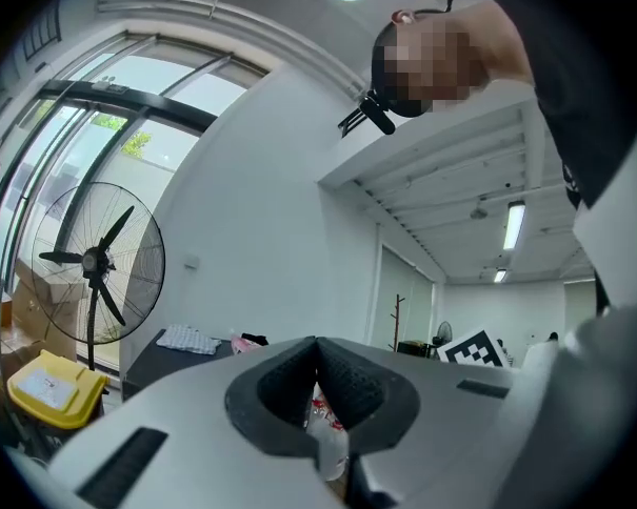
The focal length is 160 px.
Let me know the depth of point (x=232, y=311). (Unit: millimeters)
1082
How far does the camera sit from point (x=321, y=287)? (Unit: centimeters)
160.2
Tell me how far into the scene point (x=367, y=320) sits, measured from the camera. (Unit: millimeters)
1997
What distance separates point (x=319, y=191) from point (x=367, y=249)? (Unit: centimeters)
100.3
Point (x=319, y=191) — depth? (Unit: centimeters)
171.6
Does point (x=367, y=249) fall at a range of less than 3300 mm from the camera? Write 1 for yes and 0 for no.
1
